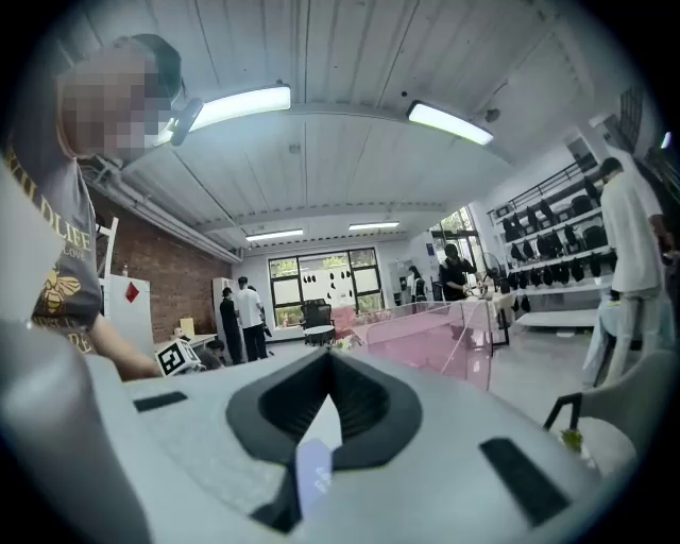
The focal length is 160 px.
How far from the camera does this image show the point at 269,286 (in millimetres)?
4477

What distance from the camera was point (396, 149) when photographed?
5.677ft

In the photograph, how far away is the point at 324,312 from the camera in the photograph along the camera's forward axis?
10.395 feet

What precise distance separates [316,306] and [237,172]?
8.793ft

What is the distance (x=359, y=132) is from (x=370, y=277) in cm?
378.1

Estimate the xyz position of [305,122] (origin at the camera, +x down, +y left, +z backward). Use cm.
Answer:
(-150.5, 28.3, -127.0)

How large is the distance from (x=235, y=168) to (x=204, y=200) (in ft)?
2.989

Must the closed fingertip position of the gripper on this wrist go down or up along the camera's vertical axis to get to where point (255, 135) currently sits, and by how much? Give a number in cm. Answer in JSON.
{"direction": "up", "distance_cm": 147.4}

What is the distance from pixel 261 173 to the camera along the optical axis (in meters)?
1.862

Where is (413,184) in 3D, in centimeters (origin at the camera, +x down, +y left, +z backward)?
(-157.3, -145.8, -252.4)

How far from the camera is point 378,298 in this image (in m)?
4.679

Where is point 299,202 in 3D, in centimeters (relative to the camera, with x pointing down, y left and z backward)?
(-123.2, 61.5, -271.4)

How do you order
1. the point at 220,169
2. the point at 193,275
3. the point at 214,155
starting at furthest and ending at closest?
1. the point at 193,275
2. the point at 220,169
3. the point at 214,155

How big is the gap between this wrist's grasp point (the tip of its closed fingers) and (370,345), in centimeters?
29.3

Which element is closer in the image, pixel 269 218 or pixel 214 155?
pixel 214 155

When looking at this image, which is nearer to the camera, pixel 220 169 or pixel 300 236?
pixel 220 169

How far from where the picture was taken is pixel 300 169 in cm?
194.5

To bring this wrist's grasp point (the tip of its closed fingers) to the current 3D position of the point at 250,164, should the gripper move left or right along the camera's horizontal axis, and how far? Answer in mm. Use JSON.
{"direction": "left", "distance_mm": 1029}

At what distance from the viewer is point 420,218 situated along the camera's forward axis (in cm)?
398.8

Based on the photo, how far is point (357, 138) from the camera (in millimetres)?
1550

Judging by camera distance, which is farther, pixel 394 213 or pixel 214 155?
pixel 394 213

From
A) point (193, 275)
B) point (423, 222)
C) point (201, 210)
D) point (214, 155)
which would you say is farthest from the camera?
point (423, 222)

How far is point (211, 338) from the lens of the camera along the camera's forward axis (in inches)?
86.11

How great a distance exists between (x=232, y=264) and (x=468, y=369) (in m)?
5.325

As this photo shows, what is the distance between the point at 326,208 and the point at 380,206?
3.757ft

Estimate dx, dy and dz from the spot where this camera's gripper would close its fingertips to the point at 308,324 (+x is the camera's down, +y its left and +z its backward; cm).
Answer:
(103.4, 49.5, -303.0)

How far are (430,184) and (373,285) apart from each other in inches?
120.10
